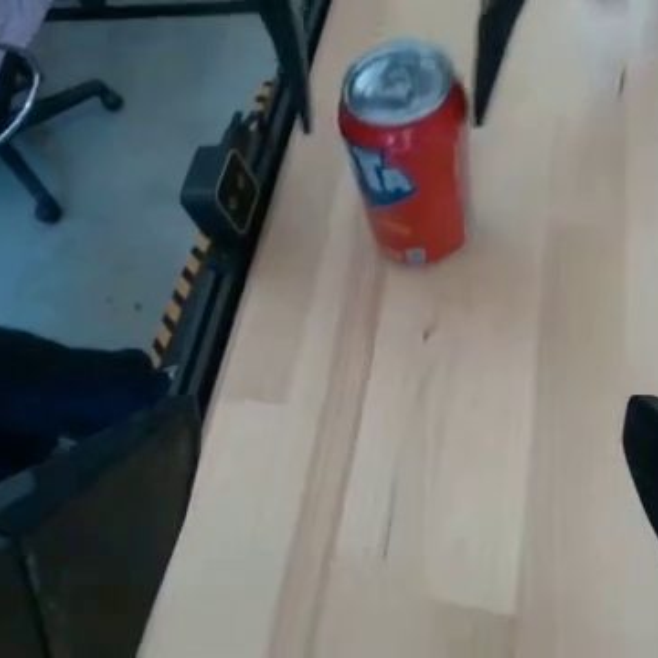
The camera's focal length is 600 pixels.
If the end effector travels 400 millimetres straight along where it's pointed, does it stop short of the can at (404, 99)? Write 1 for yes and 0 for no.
0
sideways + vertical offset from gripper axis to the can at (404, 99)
9 millimetres right, then 59 millimetres up
